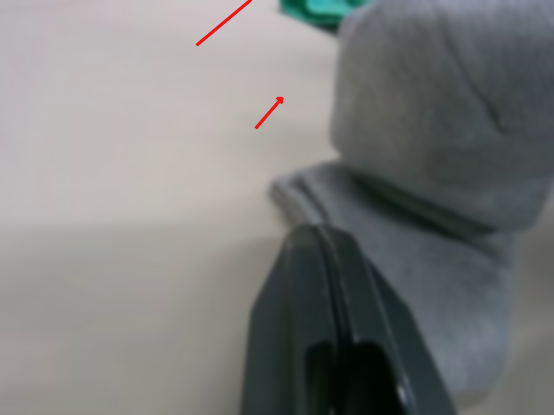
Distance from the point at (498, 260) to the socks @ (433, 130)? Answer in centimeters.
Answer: about 6.2 centimetres
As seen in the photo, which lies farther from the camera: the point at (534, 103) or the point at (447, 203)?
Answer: the point at (447, 203)
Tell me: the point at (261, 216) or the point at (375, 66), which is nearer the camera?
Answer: the point at (375, 66)
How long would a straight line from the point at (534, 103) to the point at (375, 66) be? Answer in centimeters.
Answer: about 3.3 centimetres
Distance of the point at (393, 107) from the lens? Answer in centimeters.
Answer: about 8.1 centimetres
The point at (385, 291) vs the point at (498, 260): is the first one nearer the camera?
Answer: yes
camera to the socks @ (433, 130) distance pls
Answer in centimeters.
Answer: about 8.0 centimetres
